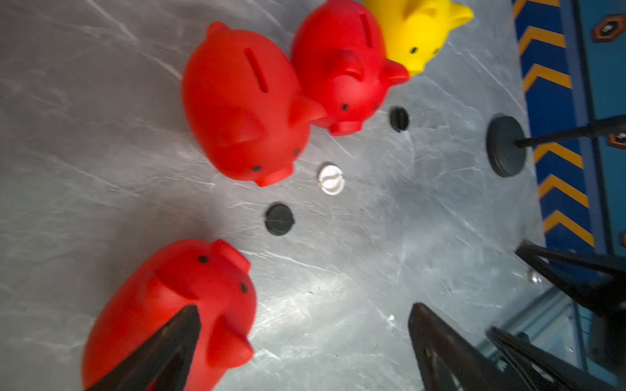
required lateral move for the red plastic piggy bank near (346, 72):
right
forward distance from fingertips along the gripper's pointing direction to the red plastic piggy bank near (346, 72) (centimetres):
14.2
